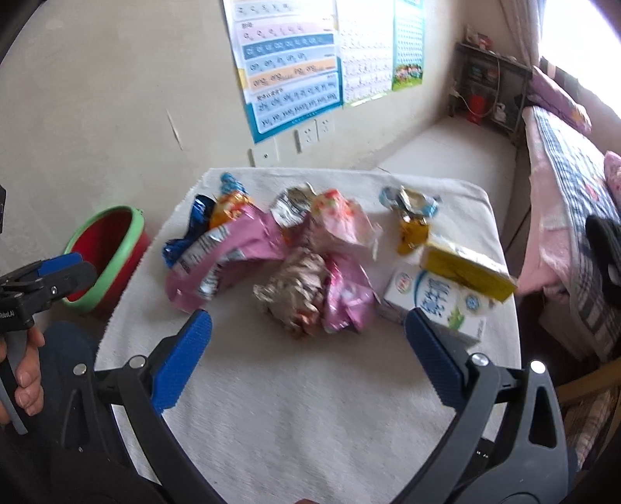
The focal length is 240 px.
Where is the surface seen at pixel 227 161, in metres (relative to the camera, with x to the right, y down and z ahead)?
(-0.217, -0.220, 0.587)

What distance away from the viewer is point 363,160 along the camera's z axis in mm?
1055

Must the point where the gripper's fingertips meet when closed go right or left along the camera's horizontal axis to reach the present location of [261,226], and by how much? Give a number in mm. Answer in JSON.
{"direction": "left", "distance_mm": 52}

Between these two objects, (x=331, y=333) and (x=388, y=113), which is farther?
(x=388, y=113)

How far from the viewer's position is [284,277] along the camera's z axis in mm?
212

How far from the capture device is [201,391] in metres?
0.194

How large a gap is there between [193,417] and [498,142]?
2.244 metres

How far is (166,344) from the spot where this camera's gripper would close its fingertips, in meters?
0.079

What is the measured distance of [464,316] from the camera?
0.597 feet

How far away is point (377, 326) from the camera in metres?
0.227

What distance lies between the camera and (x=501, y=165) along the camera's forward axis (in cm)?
113.5

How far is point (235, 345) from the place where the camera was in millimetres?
228

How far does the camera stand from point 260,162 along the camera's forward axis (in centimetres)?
66.9

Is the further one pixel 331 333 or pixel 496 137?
pixel 496 137

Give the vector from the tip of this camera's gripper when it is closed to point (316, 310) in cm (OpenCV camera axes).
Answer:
(0.6, 2.3, 7.6)

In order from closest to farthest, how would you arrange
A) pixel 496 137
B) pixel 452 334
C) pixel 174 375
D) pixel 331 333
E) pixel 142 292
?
1. pixel 174 375
2. pixel 452 334
3. pixel 331 333
4. pixel 142 292
5. pixel 496 137

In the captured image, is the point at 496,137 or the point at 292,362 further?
the point at 496,137

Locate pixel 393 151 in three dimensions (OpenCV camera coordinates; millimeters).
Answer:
(476, -523, 1218)

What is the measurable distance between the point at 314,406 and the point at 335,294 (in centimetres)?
11.1

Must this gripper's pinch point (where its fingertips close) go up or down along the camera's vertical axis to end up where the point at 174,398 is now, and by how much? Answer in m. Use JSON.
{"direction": "down", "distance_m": 0.021}

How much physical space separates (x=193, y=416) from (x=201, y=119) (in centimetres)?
57.0

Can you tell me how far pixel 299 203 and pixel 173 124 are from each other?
0.381 meters

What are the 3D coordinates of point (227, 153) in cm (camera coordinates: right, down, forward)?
(-21.5, -23.9, 57.5)

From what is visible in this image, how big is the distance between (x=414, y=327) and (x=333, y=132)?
2.787 ft

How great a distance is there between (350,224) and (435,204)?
0.413 ft

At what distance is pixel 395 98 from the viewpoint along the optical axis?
0.975 m

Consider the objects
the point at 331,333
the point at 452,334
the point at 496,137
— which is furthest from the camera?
the point at 496,137
